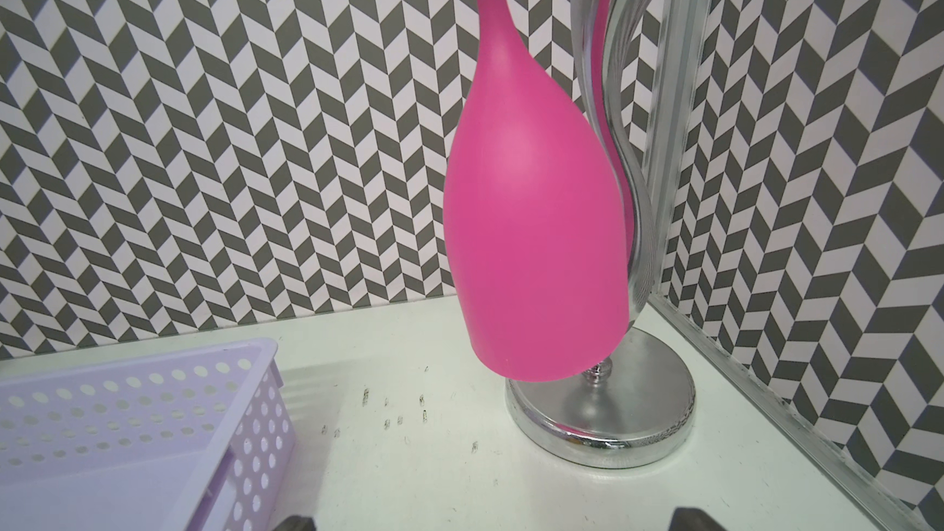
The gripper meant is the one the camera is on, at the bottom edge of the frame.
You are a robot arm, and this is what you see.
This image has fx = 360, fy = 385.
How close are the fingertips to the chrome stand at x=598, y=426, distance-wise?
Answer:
Looks like 18.7 centimeters.
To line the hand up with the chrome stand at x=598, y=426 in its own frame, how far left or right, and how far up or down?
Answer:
Move the gripper 9.0 centimeters to the right and 9.2 centimeters down.
